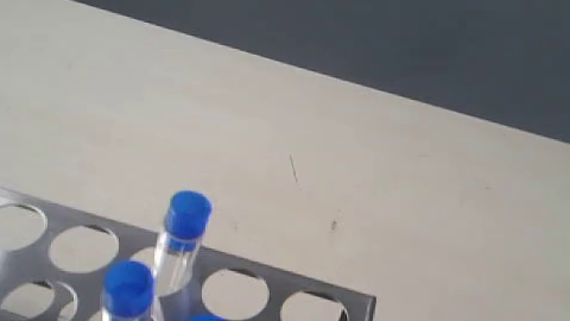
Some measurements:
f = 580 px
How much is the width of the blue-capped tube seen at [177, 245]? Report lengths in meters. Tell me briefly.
The blue-capped tube seen at [177, 245] is roughly 0.012 meters across.
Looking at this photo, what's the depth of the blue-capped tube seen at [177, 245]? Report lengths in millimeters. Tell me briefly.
From the viewpoint of this photo, the blue-capped tube seen at [177, 245] is 164 millimeters away.
